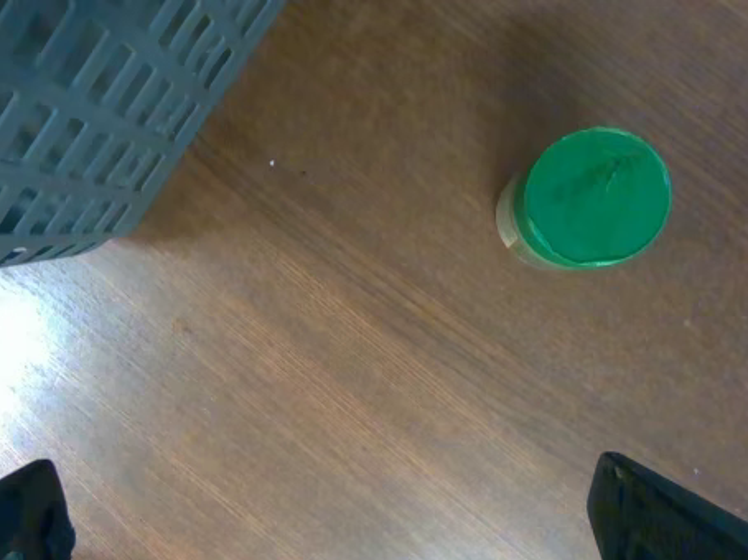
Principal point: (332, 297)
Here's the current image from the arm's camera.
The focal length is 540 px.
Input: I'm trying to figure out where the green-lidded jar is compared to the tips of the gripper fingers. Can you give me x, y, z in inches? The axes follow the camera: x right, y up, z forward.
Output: [4.7, 2.9, 6.2]
